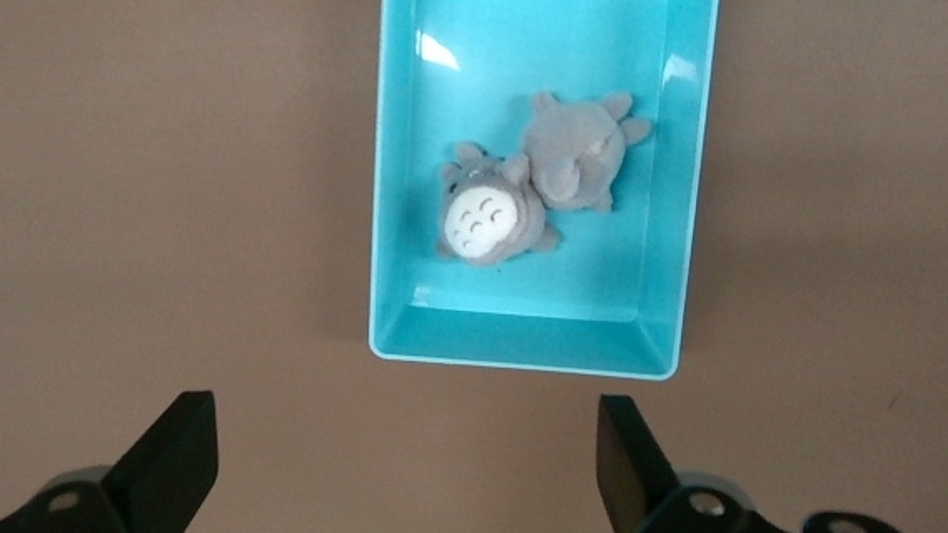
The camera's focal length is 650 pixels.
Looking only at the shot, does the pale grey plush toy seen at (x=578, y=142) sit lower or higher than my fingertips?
higher
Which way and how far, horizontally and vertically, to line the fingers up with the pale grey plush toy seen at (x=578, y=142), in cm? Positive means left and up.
(-11.4, +6.7)
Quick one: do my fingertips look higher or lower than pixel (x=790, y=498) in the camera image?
higher
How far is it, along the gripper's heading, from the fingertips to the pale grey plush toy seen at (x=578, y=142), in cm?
36.0
